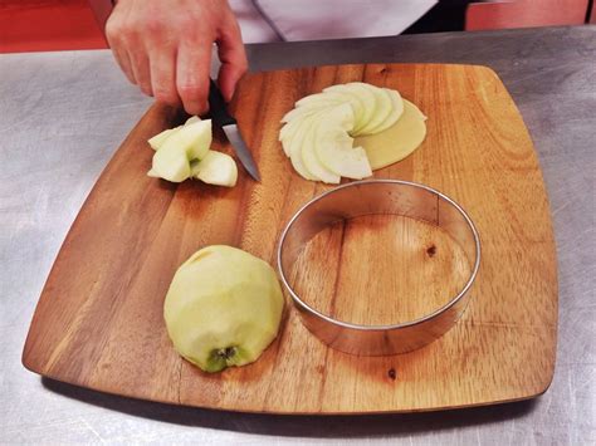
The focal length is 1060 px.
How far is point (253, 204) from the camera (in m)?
0.73
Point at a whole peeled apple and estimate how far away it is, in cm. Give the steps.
Location: (223, 308)
Endpoints: (200, 367), (244, 251)
Apparent size = √((244 - 200)² + (367 - 251)²) = 124 px
Physical size ≈ 7.4 cm
Depth = focal length × physical size / apparent size = 1060 × 7.4 / 124 = 63.3 cm
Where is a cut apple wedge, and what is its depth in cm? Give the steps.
Location: (182, 151)
Endpoints: (159, 176), (210, 121)
Apparent size = √((210 - 159)² + (176 - 121)²) = 75 px
Physical size ≈ 5.3 cm
Depth = focal length × physical size / apparent size = 1060 × 5.3 / 75 = 74.9 cm
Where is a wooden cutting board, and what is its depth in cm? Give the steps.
Location: (253, 215)
Endpoints: (42, 298), (551, 226)
Apparent size = √((551 - 42)² + (298 - 226)²) = 514 px
Physical size ≈ 33.4 cm
Depth = focal length × physical size / apparent size = 1060 × 33.4 / 514 = 68.9 cm
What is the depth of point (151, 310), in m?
0.67
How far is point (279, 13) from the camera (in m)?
0.91
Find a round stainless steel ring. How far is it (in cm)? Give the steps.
Location: (377, 205)
Endpoints: (372, 353), (385, 180)
Apparent size = √((385 - 372)² + (353 - 180)²) = 173 px
Physical size ≈ 11.3 cm
Depth = focal length × physical size / apparent size = 1060 × 11.3 / 173 = 69.2 cm
